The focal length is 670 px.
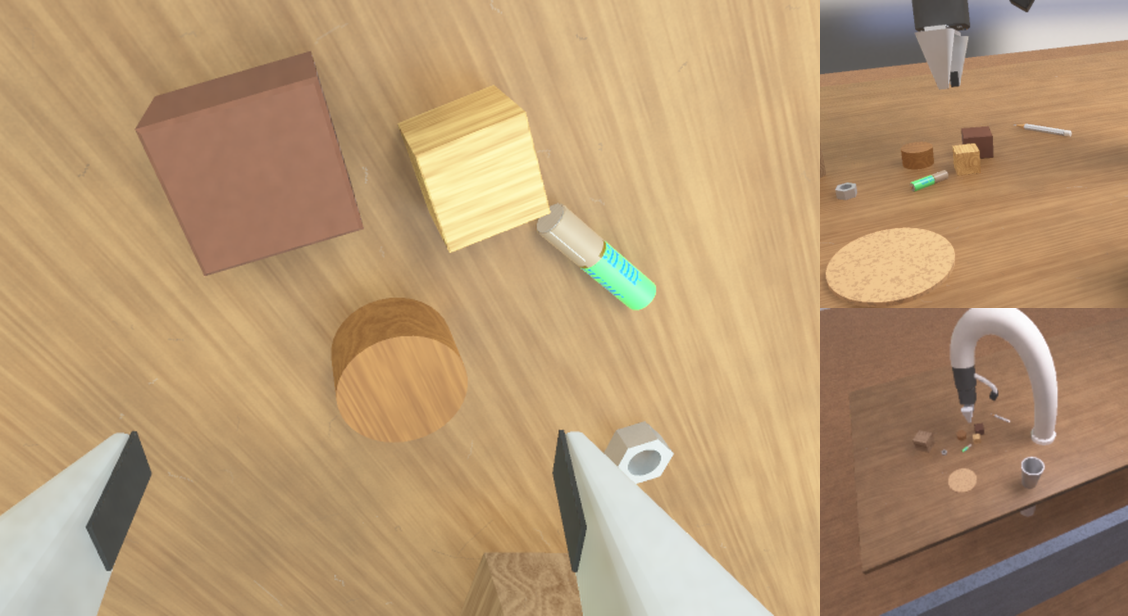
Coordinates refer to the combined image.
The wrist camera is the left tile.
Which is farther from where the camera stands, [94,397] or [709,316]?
[709,316]

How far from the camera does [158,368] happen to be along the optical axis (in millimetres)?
200

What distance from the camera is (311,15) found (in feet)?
0.517

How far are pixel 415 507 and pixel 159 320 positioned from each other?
0.117 metres

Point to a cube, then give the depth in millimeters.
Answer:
[476, 167], 155 millimeters

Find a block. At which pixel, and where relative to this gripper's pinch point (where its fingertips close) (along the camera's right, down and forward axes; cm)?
(251, 164), offset (-2.3, -5.5, 3.1)

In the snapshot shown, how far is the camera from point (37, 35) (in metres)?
0.150

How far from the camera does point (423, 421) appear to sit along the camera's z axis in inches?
7.88

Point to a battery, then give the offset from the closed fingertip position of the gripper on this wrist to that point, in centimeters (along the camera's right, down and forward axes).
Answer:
[596,257], offset (6.4, -3.9, 8.1)

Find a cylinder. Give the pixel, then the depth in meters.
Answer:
(397,370), 0.189 meters

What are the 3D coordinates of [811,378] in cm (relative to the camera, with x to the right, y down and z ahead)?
(14.9, 2.6, 25.0)

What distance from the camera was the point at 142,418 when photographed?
208 mm

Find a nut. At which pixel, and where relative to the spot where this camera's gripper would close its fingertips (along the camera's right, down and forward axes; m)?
[635,443], offset (0.090, 0.024, 0.126)

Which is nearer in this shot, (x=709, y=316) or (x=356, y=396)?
(x=356, y=396)

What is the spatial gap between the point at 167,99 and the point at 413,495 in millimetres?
159

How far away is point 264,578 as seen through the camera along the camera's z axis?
255 millimetres

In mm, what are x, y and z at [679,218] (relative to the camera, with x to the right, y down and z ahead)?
(82, -27, 204)

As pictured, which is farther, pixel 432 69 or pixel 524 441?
pixel 524 441

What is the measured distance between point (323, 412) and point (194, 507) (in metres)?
0.058

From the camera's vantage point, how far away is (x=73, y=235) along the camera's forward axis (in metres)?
0.175

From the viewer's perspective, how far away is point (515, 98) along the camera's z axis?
0.176 metres

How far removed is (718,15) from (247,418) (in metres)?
0.177
